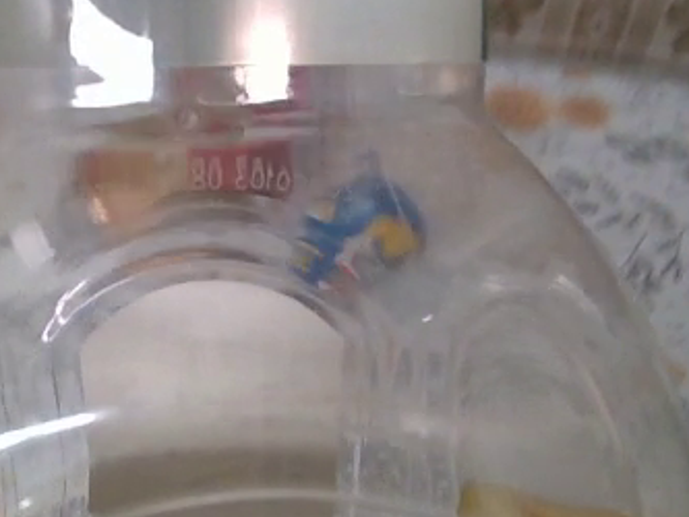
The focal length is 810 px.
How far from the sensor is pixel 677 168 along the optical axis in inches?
19.24

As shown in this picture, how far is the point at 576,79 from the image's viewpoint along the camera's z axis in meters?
0.529

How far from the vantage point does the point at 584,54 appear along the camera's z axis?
565 millimetres

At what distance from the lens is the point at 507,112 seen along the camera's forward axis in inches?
20.17

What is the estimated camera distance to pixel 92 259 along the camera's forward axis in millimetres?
180
